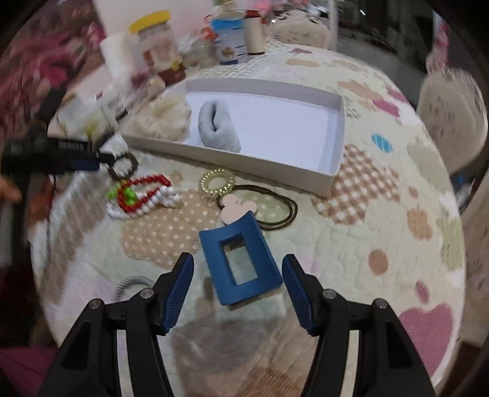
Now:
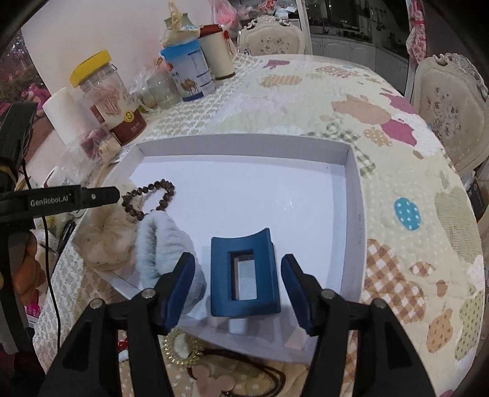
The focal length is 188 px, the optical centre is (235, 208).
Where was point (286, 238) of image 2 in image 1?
[295, 132]
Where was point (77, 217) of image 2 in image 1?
[117, 127]
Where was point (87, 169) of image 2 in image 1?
[134, 96]
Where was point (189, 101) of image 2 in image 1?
[225, 65]
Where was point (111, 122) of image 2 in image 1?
[160, 66]
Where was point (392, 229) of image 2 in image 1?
[368, 145]
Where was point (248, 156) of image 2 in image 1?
[273, 96]
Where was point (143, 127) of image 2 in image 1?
[184, 77]
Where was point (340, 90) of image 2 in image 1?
[347, 76]
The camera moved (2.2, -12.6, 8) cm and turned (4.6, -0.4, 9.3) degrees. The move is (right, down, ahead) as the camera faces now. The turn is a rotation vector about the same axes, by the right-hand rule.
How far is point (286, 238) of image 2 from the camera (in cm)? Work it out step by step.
In image 1: (295, 132)
Lens distortion: too large to triangulate
Estimated depth: about 16.4 cm
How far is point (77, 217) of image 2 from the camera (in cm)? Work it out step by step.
In image 1: (117, 127)
Lens distortion: too large to triangulate
Estimated depth: about 27.7 cm
